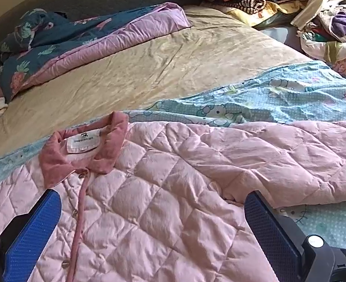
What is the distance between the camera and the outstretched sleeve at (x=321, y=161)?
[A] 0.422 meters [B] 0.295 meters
B
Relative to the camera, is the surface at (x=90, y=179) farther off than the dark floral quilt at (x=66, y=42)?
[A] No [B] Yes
A
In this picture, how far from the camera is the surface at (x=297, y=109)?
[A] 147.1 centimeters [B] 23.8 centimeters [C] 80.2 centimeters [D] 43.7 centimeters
D
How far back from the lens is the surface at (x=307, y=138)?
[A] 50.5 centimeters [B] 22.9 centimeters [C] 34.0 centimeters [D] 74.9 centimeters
C
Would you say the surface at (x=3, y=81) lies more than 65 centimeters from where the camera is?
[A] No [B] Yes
B
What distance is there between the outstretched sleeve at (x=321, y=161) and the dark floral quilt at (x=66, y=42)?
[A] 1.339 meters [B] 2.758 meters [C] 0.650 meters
A
